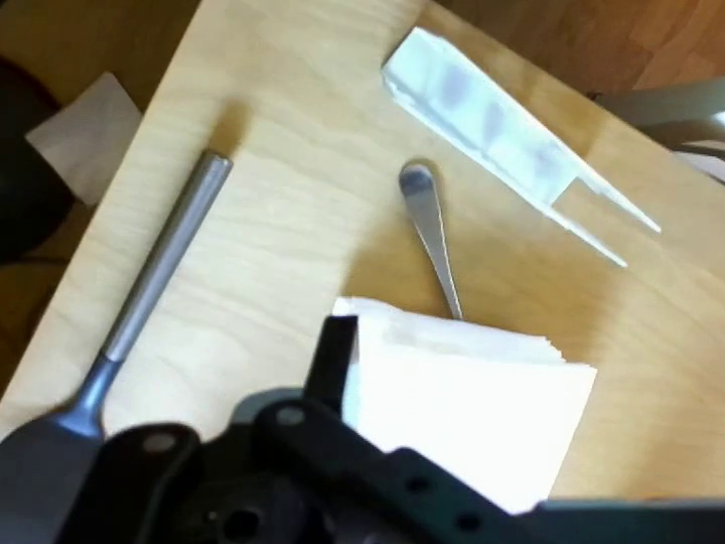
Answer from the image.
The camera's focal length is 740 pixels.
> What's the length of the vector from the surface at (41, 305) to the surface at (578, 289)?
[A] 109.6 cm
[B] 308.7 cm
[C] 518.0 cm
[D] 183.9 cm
[A] 109.6 cm
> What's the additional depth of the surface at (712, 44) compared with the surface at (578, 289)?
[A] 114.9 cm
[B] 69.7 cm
[B] 69.7 cm
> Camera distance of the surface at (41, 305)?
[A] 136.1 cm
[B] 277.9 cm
[A] 136.1 cm
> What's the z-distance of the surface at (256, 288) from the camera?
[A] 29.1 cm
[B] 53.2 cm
[B] 53.2 cm
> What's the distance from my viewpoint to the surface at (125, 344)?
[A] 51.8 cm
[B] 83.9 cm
[A] 51.8 cm
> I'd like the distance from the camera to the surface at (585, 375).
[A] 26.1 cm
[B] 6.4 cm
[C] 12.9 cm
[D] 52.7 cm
[D] 52.7 cm
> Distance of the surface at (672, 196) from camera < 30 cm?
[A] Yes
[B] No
[B] No
